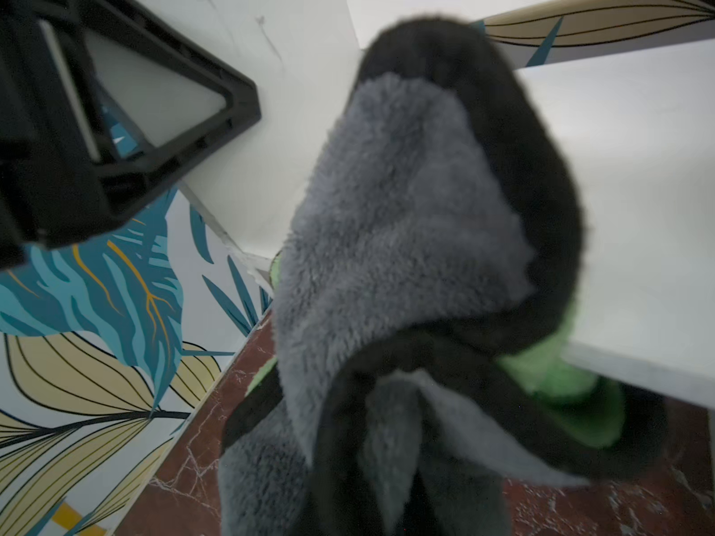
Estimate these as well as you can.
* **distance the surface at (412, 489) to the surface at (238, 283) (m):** 0.483
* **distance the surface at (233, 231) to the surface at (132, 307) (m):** 0.342
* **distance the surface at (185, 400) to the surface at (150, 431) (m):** 0.051
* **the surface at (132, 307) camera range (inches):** 15.2
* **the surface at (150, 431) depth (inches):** 16.9
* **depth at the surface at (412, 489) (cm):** 6.4
